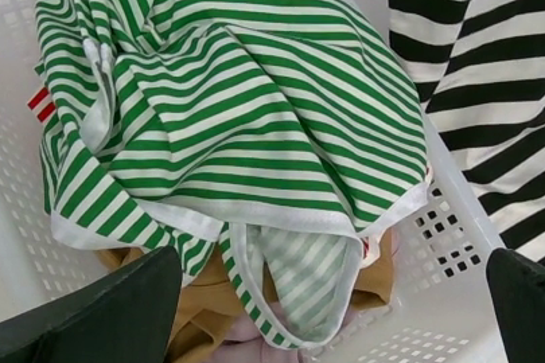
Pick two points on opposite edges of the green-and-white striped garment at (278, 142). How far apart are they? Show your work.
True size ≈ 22.4 cm
Edge pixels: (37, 26), (415, 209)
Apparent size = √((415 − 37)² + (209 − 26)²) = 420 px
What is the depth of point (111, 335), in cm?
10.3
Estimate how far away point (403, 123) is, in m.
0.321
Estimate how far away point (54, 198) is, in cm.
24.5
